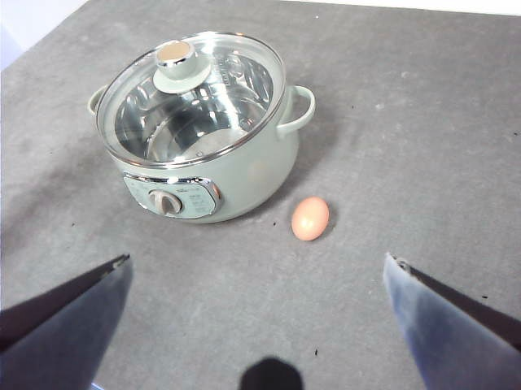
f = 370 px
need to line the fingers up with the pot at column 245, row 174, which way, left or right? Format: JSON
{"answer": "left"}
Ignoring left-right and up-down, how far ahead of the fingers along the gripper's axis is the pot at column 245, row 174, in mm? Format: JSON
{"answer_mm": 283}
